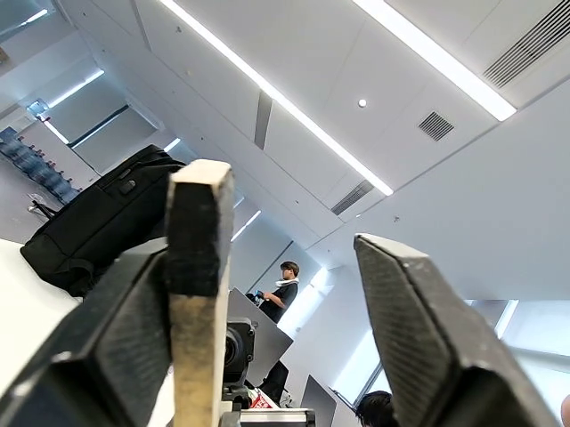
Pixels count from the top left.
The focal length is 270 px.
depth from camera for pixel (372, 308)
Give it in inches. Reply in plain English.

From where the picture was taken, pixel (372, 308) is about 3.3 in away.

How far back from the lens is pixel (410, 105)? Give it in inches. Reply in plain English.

The range from the camera to pixel (410, 105) is 76.2 in.

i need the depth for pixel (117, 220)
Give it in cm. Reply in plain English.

In camera coordinates, pixel (117, 220) has a depth of 66.4 cm.

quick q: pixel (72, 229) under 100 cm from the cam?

yes

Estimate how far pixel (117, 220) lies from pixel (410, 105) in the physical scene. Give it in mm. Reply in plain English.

distance from pixel (410, 105) to pixel (117, 220) is roughly 2014 mm

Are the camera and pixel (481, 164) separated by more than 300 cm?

no

